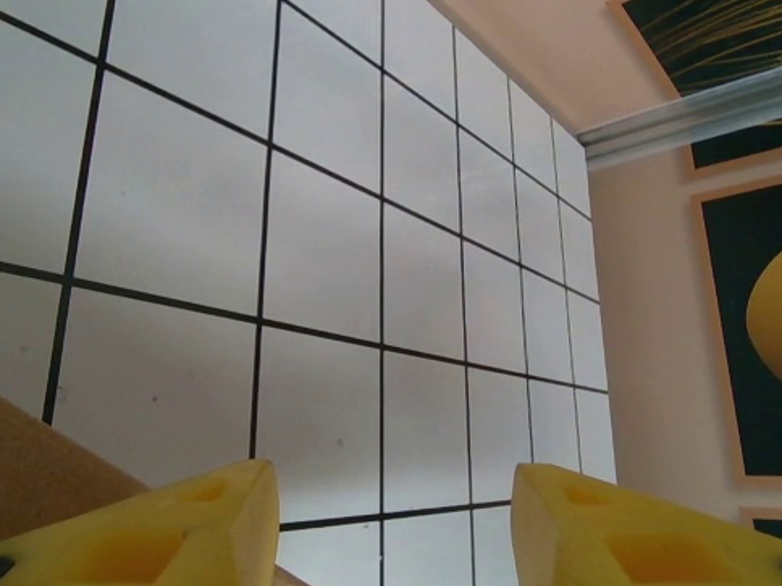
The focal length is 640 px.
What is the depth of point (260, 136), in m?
0.352
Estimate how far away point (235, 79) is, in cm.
34.4
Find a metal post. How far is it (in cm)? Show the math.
Location: (742, 112)
Opposite edges: (739, 80), (751, 127)
Apparent size = sqrt((751 - 739)^2 + (127 - 80)^2) = 49 px
Real size ≈ 5.5 cm
Distance = focal length * real size / apparent size = 640 * 5.5 / 49 = 71.8 cm
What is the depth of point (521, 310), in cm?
56.4
